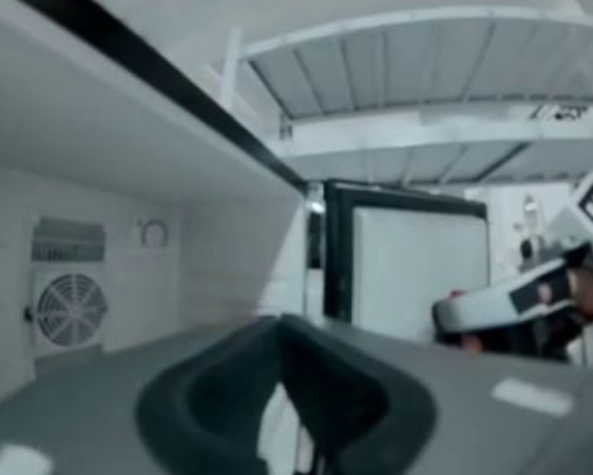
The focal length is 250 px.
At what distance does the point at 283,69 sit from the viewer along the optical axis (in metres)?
0.844

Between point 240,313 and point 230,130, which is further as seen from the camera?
point 240,313

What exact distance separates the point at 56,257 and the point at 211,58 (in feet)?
6.664

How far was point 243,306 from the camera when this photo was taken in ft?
1.108

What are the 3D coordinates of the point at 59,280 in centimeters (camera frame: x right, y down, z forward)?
(-24.4, 5.6, 19.7)

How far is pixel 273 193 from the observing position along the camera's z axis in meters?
0.285

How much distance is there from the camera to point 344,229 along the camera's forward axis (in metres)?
0.314

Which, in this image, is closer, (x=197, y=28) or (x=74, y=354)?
(x=74, y=354)

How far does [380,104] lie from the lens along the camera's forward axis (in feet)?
3.583

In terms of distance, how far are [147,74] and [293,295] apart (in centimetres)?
28.6

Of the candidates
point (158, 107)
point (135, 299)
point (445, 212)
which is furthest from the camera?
point (445, 212)

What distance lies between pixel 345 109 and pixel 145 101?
128.0cm

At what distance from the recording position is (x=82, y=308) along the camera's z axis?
0.732 ft

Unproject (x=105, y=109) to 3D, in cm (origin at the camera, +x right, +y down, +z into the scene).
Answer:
(-9.0, -5.7, 8.6)

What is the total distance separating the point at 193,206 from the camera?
1.159ft

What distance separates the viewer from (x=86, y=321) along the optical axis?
0.226m

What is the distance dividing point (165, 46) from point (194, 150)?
243.3cm

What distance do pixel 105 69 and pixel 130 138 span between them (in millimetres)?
61

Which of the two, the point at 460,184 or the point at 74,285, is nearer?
the point at 74,285

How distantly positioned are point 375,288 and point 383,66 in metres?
0.907

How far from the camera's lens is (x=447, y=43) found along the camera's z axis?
0.645 m

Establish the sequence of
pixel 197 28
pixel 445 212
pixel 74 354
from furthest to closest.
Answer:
pixel 197 28, pixel 445 212, pixel 74 354

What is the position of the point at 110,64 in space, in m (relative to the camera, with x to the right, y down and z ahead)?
(-0.073, -0.065, 0.066)
